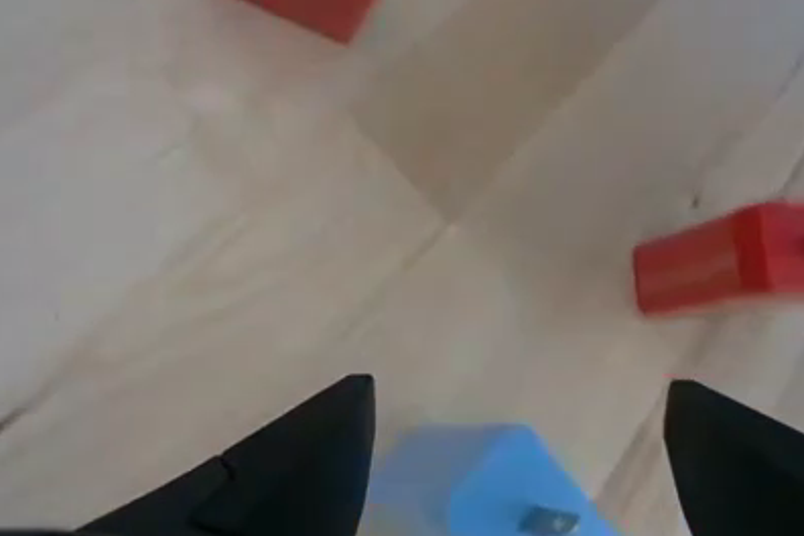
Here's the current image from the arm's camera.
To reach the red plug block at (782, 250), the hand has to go right.
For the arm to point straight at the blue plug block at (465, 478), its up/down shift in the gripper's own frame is 2.5 centimetres down.
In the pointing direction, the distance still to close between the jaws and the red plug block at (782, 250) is 8.5 centimetres.
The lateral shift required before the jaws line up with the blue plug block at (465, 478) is 0.8 centimetres left.
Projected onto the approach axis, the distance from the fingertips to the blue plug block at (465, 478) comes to 1.5 centimetres.
